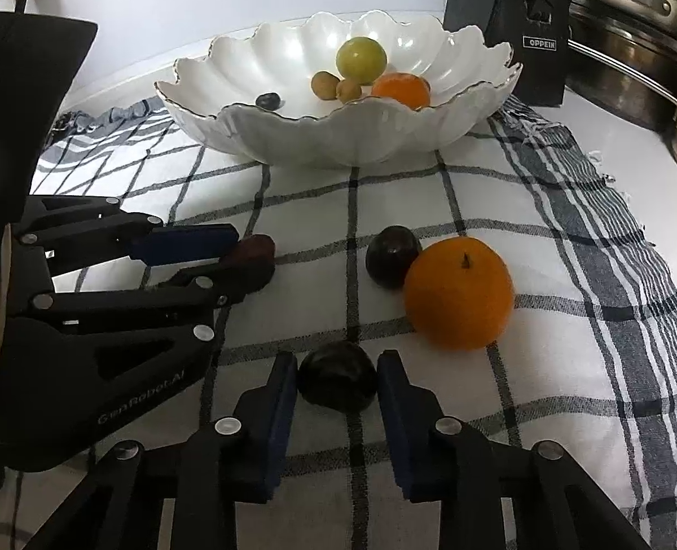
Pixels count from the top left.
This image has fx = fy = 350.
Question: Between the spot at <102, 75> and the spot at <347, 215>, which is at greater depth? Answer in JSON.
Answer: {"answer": "spot at <102, 75>"}

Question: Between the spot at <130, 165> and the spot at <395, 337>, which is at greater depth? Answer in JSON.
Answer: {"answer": "spot at <130, 165>"}

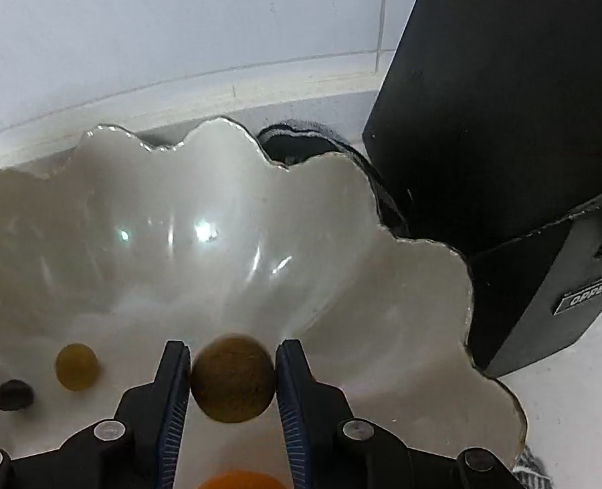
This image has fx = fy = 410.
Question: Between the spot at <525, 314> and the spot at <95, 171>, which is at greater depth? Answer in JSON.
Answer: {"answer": "spot at <95, 171>"}

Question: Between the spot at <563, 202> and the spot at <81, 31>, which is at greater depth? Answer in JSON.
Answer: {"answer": "spot at <81, 31>"}

